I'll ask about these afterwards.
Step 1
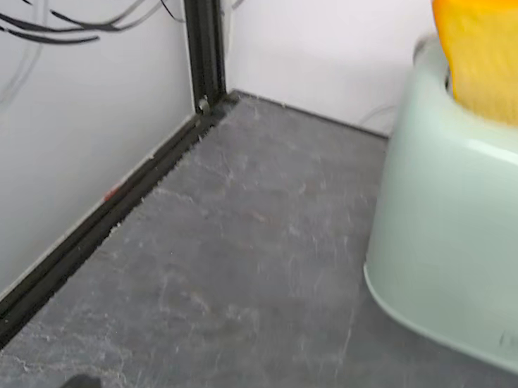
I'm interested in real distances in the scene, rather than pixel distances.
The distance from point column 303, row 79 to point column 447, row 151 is 316 millimeters.
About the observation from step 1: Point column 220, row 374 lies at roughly 317 millimeters from the camera.
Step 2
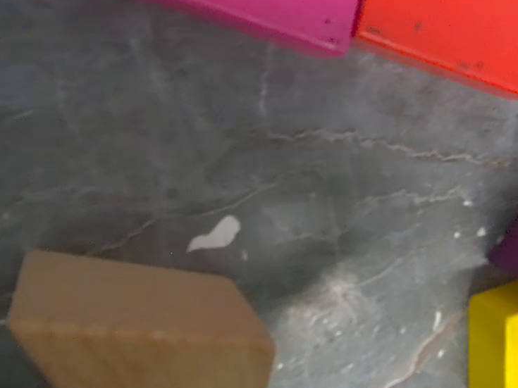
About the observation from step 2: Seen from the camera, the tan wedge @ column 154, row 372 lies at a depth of 77 millimeters.
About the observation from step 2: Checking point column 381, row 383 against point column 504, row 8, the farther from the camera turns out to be point column 381, row 383.
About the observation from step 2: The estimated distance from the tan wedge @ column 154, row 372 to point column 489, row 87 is 94 millimeters.
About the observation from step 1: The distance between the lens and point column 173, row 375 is 319 millimeters.
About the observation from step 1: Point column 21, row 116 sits 375 millimeters from the camera.
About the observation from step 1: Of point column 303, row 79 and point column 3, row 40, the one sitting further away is point column 303, row 79.
